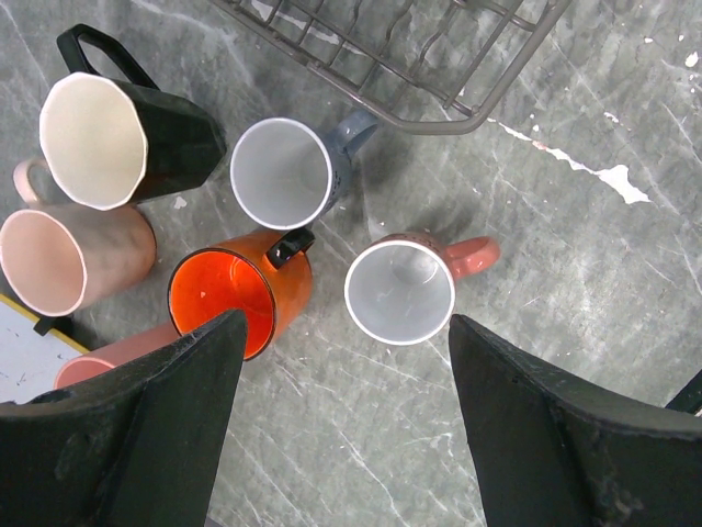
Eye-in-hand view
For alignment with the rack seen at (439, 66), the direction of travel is right.
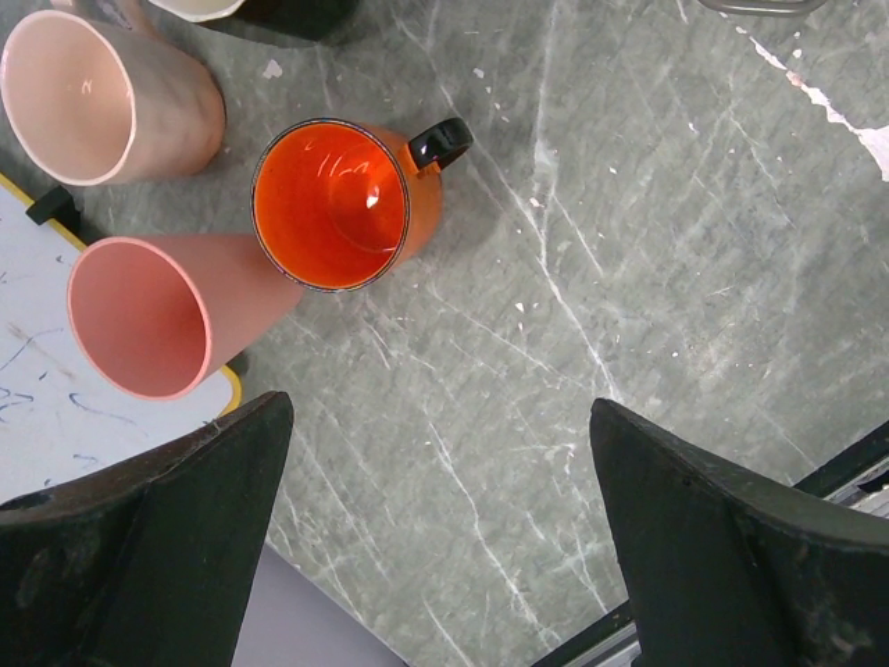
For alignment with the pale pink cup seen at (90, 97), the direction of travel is left.
